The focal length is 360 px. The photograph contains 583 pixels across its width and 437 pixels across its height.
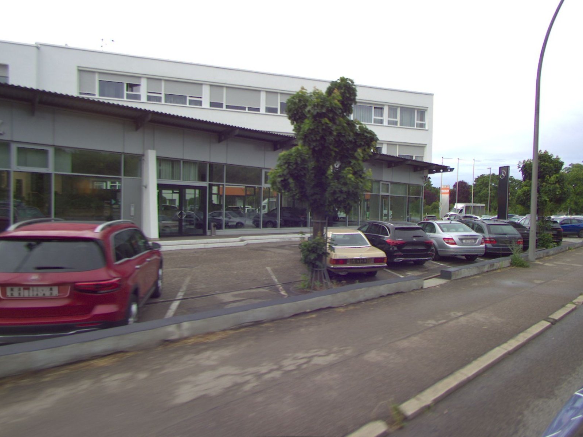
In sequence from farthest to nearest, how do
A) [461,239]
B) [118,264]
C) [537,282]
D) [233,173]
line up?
[233,173], [461,239], [537,282], [118,264]

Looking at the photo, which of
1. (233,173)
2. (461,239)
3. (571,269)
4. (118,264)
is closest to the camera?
(118,264)

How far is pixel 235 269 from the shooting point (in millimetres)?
11107

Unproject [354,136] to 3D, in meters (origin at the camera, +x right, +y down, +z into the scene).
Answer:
(1.45, -1.82, 8.26)

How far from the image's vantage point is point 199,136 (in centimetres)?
1699

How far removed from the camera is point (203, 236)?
656 inches

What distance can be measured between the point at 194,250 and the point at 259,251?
2696 millimetres

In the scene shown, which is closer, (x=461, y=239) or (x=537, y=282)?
(x=537, y=282)

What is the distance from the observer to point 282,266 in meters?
11.9

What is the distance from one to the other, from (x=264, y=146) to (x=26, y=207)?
10.7 metres

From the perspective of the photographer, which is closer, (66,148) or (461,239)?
(461,239)

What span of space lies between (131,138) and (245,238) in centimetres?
658

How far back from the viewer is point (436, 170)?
30512mm

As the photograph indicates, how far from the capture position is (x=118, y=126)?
1479 centimetres

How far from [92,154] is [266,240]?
877cm

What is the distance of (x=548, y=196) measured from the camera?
18241 mm

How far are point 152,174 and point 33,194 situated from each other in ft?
13.6

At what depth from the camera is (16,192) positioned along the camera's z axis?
42.3 feet

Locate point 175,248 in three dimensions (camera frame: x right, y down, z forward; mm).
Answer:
(-4696, 1174, 14727)

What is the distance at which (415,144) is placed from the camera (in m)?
29.4

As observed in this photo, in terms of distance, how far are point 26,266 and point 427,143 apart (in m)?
29.7

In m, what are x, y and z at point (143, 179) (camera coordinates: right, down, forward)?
(-6.33, -1.60, 15.58)
